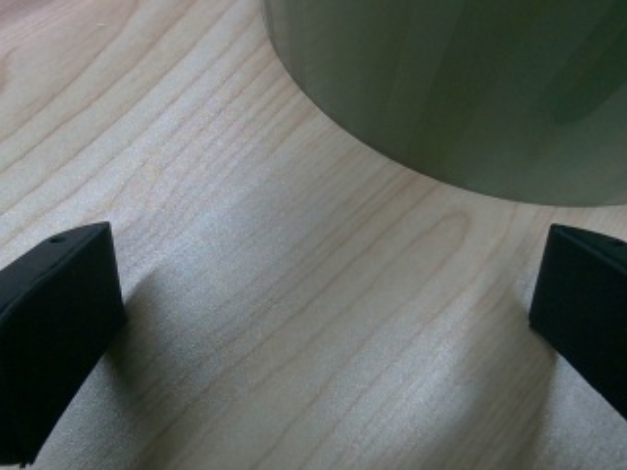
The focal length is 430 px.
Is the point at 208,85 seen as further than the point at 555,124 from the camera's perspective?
Yes

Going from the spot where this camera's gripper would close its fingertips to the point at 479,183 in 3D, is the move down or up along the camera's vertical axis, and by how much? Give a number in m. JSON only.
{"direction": "up", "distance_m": 0.020}

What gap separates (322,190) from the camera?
0.110 m

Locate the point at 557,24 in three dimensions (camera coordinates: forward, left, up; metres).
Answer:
(0.068, -0.038, 0.033)

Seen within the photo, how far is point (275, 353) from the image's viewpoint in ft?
0.303

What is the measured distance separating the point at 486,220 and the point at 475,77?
3.9cm

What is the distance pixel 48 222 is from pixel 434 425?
3.99 inches

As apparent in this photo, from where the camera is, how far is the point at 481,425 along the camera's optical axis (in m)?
0.089

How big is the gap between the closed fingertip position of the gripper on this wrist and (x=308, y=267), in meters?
0.014

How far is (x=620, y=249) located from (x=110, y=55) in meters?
0.137

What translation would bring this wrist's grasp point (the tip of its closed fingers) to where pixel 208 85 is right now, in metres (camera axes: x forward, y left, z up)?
(0.009, 0.034, 0.051)

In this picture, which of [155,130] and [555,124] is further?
[155,130]

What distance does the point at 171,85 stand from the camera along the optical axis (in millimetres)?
122

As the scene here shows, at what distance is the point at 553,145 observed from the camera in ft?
0.296

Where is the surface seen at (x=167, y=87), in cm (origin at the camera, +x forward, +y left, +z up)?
(12.2, 4.3, 4.3)

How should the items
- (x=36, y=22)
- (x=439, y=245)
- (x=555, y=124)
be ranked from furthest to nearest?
(x=36, y=22) → (x=439, y=245) → (x=555, y=124)

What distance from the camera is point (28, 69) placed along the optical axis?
0.402 feet

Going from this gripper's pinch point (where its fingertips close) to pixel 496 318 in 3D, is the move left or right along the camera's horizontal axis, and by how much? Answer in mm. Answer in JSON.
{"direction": "right", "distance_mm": 38}

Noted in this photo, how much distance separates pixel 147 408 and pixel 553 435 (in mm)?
83

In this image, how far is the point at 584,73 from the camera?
0.242 ft

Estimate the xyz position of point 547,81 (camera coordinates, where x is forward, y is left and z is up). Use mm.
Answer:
(77, -41, 27)

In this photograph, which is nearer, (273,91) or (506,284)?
(506,284)

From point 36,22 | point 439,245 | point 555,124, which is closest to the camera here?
point 555,124

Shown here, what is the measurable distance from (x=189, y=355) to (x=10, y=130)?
0.272 ft

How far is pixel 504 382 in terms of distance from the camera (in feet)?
0.303

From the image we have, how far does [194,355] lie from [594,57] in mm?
92

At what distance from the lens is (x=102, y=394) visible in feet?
0.286
